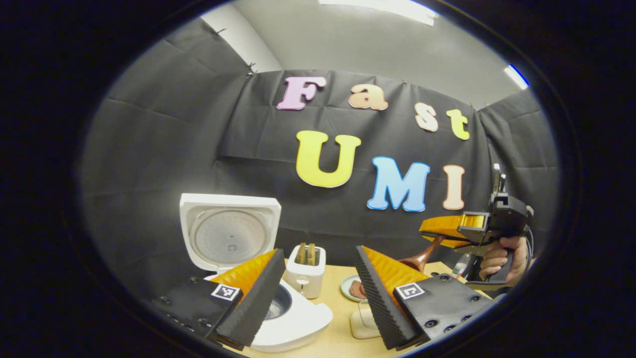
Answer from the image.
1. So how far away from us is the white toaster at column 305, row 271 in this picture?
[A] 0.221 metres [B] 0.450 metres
[B]
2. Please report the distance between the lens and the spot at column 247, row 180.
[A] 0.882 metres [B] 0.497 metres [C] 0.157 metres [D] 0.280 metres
[A]
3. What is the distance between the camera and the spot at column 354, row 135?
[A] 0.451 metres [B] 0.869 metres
[B]
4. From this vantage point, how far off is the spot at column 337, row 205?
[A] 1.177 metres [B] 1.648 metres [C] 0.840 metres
[C]
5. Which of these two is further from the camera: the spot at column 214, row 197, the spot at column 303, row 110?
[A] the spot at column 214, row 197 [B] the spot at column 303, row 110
[B]
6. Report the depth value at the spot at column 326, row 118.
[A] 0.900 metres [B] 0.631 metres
[A]
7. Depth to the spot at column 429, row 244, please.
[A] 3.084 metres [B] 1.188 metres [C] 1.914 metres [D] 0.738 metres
[D]
